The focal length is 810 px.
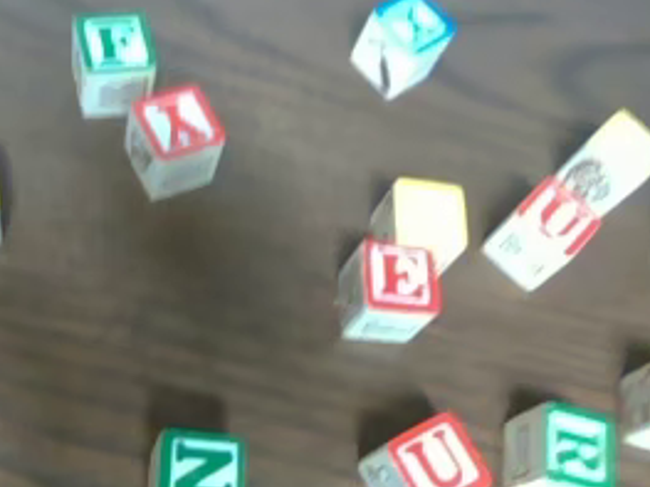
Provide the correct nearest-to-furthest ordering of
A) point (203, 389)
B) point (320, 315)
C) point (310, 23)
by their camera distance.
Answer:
point (203, 389) → point (320, 315) → point (310, 23)

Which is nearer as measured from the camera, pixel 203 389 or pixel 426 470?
pixel 426 470

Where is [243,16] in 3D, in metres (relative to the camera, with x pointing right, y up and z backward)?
(-0.041, 0.110, -0.399)

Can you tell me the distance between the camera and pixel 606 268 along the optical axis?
390 mm

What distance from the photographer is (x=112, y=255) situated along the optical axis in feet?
1.039

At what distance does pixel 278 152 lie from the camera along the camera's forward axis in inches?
14.42

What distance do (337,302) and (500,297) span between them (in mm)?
76

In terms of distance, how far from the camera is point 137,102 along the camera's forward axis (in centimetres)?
31.9

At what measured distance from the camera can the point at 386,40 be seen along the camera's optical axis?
384 millimetres

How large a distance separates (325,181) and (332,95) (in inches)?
1.94

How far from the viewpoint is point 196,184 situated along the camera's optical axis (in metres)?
0.342

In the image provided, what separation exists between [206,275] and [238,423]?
6.3 centimetres

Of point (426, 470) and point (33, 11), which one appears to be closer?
point (426, 470)

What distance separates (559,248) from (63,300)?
0.203 metres

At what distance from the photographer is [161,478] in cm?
25.2

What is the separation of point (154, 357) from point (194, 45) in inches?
6.18

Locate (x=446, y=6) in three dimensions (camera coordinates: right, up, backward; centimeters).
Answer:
(6.1, 12.3, -44.4)

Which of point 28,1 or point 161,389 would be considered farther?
point 28,1

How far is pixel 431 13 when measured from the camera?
1.282ft

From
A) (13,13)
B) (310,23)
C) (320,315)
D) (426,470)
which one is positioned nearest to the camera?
(426,470)

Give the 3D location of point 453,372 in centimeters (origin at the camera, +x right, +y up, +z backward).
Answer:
(5.2, -5.4, -33.9)

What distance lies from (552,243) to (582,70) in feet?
0.467

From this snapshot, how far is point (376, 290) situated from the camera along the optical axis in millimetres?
311
